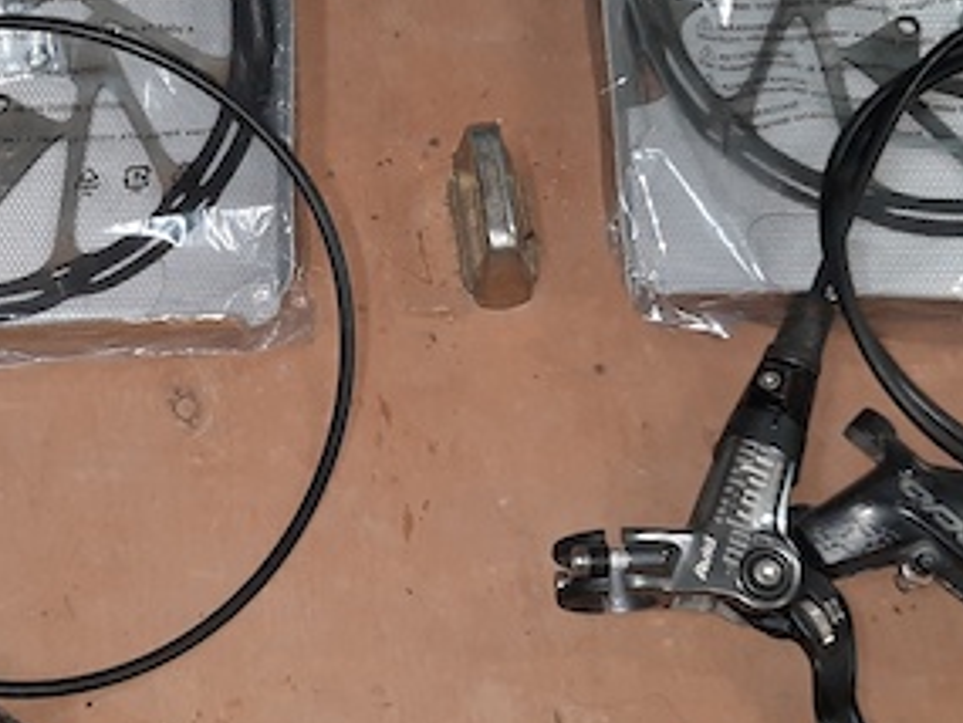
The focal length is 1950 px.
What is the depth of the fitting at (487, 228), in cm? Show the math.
Opposite edges: (474, 125), (508, 309)
True size ≈ 6.1 cm
Size in pixels = √((508 − 474)² + (309 − 125)²) = 187 px
Distance from the camera = focal length × true size / size in pixels = 1950 × 6.1 / 187 = 63.6 cm
